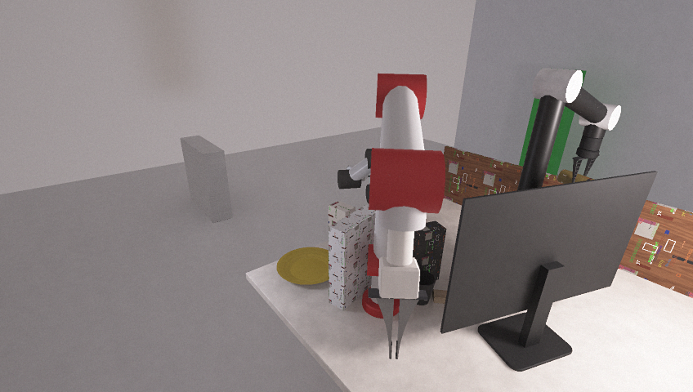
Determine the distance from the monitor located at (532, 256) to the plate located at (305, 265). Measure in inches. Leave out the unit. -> 31.2
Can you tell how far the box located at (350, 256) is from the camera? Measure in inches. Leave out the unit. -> 42.0
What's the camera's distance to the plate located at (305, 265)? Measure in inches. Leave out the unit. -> 52.7
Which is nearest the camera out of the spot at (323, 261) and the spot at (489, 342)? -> spot at (489, 342)
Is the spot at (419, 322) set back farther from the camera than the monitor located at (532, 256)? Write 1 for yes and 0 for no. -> 1
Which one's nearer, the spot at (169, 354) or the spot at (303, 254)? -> spot at (303, 254)
